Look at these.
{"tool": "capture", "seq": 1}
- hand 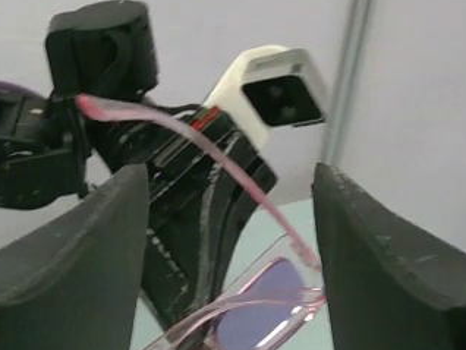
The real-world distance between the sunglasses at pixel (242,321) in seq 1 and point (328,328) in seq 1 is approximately 57.5cm.
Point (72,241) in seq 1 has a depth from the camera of 9.5cm.
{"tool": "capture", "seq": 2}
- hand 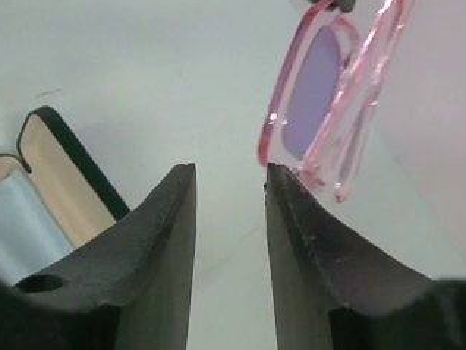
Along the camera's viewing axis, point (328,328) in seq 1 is 80.6cm out.
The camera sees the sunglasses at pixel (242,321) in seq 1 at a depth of 26.4cm.
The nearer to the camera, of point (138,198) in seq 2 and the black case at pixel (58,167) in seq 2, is the black case at pixel (58,167) in seq 2.
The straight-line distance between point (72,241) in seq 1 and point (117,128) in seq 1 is 27.8cm.
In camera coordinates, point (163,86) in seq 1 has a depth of 84.7cm.
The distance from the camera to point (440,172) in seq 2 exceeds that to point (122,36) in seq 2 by 11.5cm.
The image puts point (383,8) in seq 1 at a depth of 87.7cm.
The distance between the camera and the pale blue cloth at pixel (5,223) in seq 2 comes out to 42.0cm.
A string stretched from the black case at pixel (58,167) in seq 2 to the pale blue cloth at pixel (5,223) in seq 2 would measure 6.4cm.
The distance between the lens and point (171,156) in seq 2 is 53.0cm.
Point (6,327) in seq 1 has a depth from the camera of 6.0cm.
